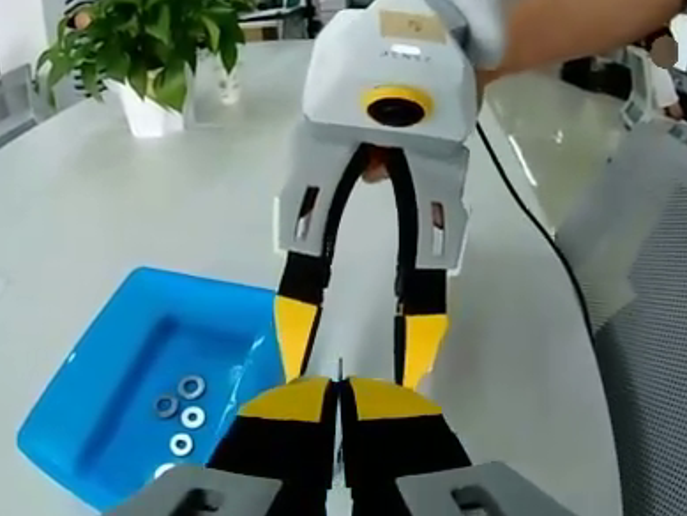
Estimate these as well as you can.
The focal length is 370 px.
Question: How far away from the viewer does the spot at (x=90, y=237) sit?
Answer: 36.4cm

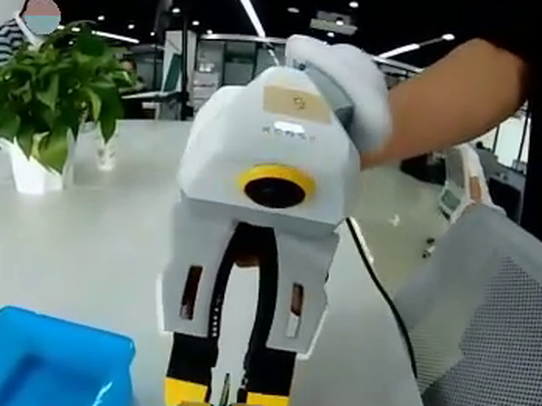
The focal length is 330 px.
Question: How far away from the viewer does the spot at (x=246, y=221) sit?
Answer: 16.2cm

